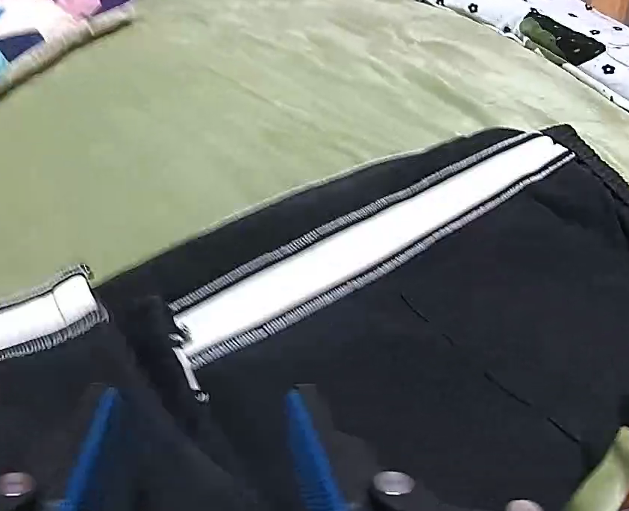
**Question:** Depth-wise, which is further back, the patchwork pillow located at [9, 38] or the surface at [298, 259]?
**Answer:** The patchwork pillow located at [9, 38] lies farther out.

**Question:** Is the surface at [160, 66] or is the green bed located at [210, 113] the farther one from the camera?
**Answer:** It would be the surface at [160, 66].

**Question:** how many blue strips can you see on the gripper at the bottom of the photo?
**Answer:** there are two blue strips.

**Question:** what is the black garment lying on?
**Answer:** it's lying on a light green sheet.

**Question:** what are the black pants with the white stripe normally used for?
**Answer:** wearing on the legs

